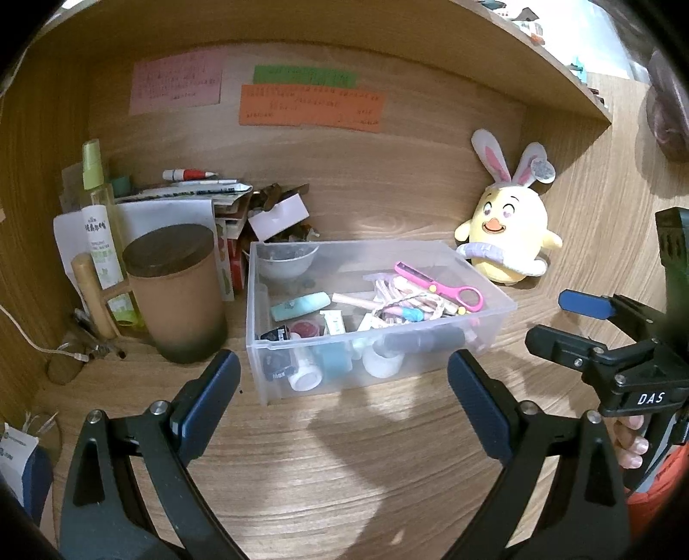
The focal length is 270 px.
<question>Is the distance from the camera to the point at (542, 114) greater than the distance to the point at (219, 108)?</question>
<answer>Yes.</answer>
<question>Is the distance from the camera to the point at (451, 135) greater than the distance to the point at (232, 359)?</question>
<answer>Yes.</answer>
<question>Is the distance from the camera to the point at (329, 290) greater than the distance to the point at (221, 259)?</question>
<answer>Yes.</answer>
<question>Where along the depth axis is the point at (128, 310), counting from the camera?</question>
<answer>8.4 inches.</answer>
<question>How far is the point at (128, 310) to the point at (232, 359)?</question>
<answer>8.6 inches.</answer>
